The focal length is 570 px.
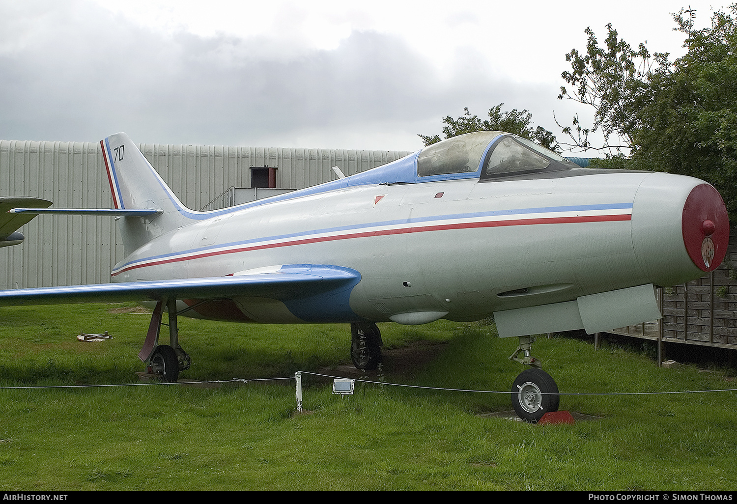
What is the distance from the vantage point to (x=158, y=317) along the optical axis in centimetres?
848

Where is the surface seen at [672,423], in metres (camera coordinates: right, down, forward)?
(3.11, 1.75, 5.80)

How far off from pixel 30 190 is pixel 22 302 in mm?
15460

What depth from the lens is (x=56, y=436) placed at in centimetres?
534

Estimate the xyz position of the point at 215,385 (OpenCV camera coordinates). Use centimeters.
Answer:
(-222, 194, 823)

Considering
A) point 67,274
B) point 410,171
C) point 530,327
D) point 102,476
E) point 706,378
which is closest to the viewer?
point 102,476

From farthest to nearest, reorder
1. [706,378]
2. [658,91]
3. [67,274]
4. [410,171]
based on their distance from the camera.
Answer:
[67,274] → [658,91] → [706,378] → [410,171]

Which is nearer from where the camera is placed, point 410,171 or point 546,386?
point 546,386

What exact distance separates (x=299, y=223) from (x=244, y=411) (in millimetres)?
2624

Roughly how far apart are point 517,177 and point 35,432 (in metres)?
5.45

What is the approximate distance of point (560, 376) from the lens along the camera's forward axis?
8.41 m

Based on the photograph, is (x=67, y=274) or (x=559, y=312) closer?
(x=559, y=312)

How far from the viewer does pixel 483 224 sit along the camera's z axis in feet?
19.0

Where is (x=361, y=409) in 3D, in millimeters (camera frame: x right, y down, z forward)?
(-78, 1734, 6242)

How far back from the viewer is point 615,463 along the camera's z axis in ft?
14.6

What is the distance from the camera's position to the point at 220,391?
23.6 feet

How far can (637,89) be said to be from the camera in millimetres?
11219

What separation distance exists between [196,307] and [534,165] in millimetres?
6001

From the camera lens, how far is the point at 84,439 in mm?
5223

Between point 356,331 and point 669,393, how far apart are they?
15.5 feet

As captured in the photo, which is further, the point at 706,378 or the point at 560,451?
the point at 706,378

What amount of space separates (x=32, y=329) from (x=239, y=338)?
14.3 ft

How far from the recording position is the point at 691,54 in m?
10.4
